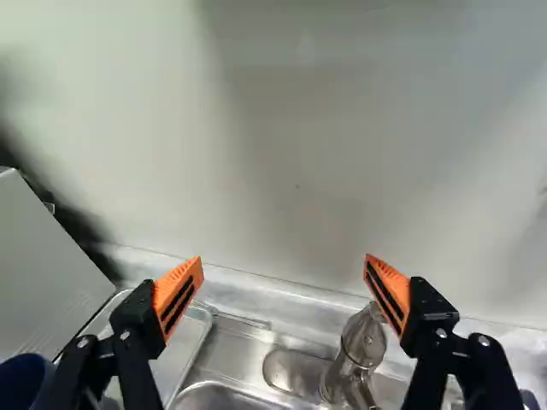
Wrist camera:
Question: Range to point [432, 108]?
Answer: 0.172 meters.

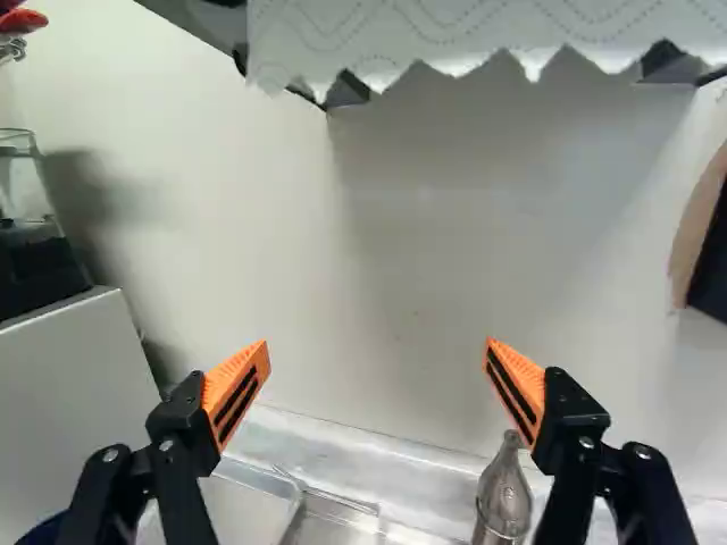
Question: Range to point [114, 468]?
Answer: 0.095 meters.

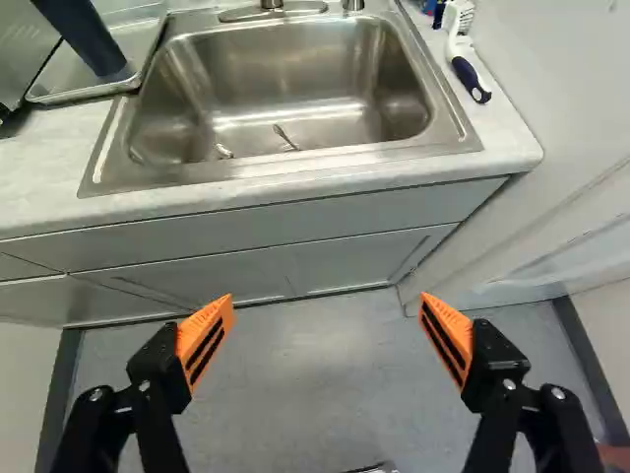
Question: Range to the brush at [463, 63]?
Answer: 0.411 meters.

